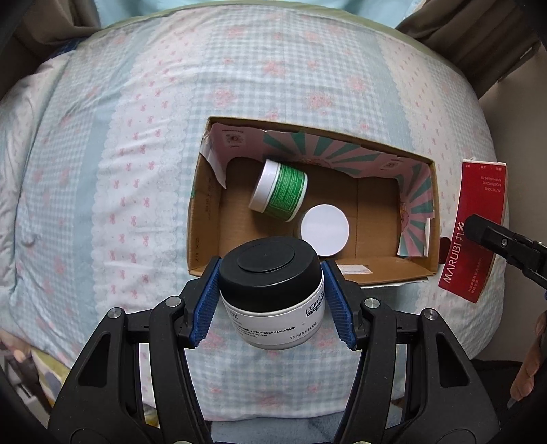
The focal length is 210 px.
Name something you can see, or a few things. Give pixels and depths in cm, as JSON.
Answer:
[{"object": "bed", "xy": [102, 136], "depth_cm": 29.3}]

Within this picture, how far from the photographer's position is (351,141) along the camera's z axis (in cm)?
23.4

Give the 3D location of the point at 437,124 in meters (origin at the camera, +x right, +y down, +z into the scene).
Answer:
(0.395, -0.205, 0.364)

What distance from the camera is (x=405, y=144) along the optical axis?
0.344m

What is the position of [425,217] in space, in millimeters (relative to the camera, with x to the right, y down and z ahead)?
(223, 12, 251)

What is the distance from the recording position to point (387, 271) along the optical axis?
0.775 feet

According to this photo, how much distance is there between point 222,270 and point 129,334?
0.181ft

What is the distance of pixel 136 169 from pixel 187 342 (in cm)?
32.5

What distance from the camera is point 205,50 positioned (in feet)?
1.098

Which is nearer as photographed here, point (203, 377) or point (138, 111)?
point (203, 377)

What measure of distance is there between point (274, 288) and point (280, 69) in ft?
1.293

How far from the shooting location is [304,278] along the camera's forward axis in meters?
0.087

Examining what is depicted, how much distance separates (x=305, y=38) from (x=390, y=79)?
0.218m

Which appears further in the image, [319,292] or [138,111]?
[138,111]

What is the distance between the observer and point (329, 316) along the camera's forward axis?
0.956 feet

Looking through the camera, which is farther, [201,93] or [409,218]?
[201,93]

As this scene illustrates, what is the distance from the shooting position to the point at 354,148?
0.246 meters

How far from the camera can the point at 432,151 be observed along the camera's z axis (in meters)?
0.351
